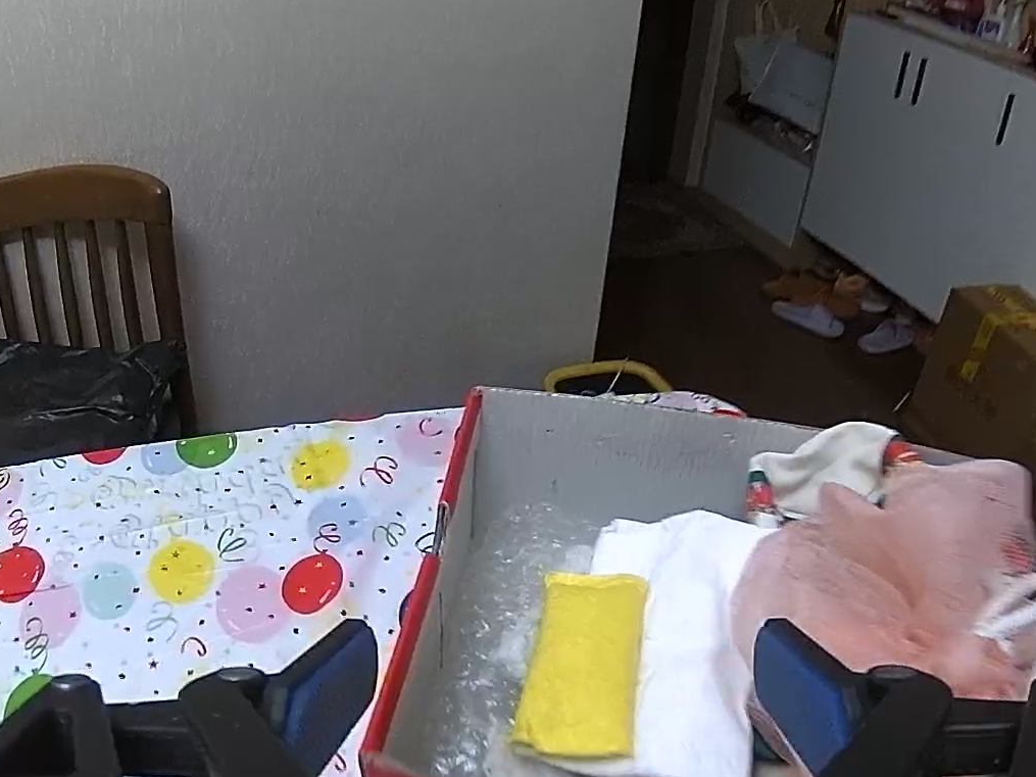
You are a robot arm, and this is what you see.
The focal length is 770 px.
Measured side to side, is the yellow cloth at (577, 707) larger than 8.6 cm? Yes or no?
No
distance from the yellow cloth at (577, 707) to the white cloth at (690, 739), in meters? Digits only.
0.041
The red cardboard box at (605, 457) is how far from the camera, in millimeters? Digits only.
393
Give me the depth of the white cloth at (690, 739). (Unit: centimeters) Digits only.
24.7
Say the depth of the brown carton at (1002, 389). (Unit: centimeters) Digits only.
156.3
